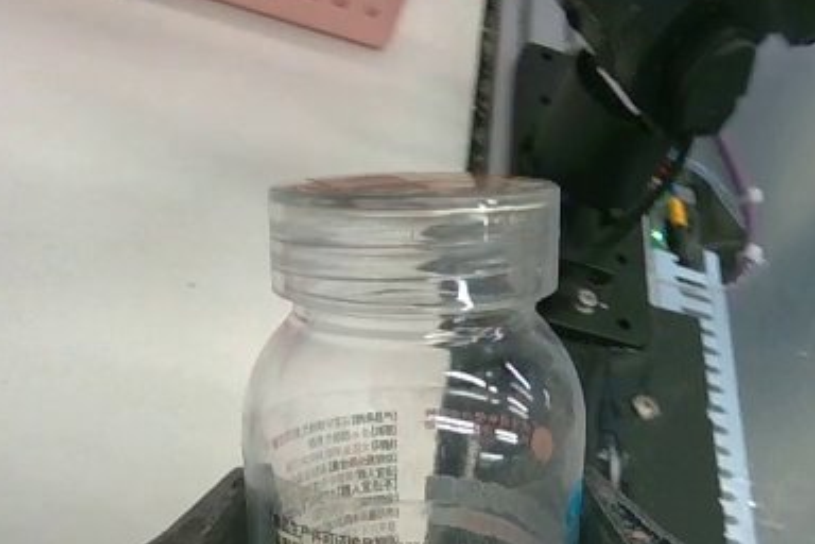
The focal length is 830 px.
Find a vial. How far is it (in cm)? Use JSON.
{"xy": [412, 430], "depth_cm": 10.4}
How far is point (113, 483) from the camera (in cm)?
27.6
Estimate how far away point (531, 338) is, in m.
0.111
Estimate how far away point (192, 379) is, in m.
0.305
